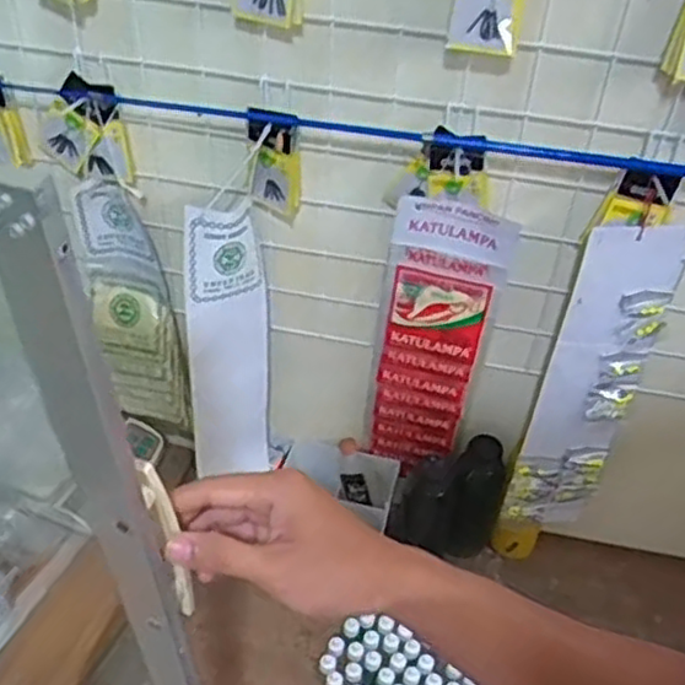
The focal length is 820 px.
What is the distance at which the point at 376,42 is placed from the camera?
70.6 centimetres

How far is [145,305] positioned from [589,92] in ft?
1.651

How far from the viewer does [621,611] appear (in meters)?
0.996

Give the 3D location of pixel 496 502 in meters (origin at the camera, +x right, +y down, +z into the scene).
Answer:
(0.189, 0.197, 0.994)

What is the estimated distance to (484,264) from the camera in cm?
79.7

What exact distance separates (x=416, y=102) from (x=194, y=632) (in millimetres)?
642

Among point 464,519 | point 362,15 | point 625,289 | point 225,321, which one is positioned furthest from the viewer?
point 464,519

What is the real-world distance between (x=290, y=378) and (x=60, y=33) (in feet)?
1.420

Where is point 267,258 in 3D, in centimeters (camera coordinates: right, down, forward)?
(-7.8, -8.6, 86.5)

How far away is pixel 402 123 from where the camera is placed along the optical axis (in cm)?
75.3

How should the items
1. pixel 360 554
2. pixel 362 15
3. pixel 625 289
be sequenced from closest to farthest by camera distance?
pixel 360 554 → pixel 362 15 → pixel 625 289

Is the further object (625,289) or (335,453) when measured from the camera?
(335,453)

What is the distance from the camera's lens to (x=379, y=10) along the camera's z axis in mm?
687

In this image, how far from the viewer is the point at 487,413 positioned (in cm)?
95.7

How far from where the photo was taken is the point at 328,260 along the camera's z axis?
85.5cm

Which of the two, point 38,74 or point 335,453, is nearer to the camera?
point 38,74

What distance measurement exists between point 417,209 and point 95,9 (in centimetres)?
33.1

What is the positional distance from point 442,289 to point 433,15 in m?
0.254

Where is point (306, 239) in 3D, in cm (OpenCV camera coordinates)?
(-3.7, -10.3, 85.0)

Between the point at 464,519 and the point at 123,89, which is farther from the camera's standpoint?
the point at 464,519

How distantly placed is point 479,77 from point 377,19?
0.097 meters

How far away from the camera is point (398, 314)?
86.0 centimetres

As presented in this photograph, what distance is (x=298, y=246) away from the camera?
0.854m
